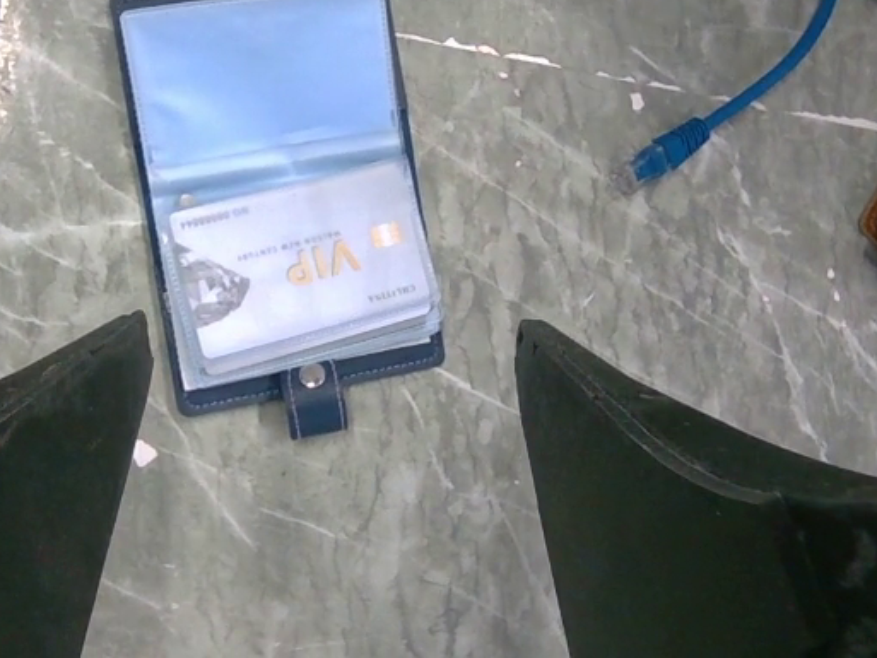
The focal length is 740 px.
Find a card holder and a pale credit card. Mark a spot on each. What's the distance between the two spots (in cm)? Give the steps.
Card holder: pixel (260, 58), depth ≈ 26.7 cm
Pale credit card: pixel (300, 255), depth ≈ 27.1 cm
Gap in the image plane ≈ 7.2 cm
Depth gap = 27.1 - 26.7 = 0.4 cm
Straight-line distance = √(gap in the image plane² + depth gap²) = √(7.2² + 0.4²) = 7.2 cm
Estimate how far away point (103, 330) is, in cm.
13.3
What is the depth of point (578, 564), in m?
0.107
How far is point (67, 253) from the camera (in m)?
0.269
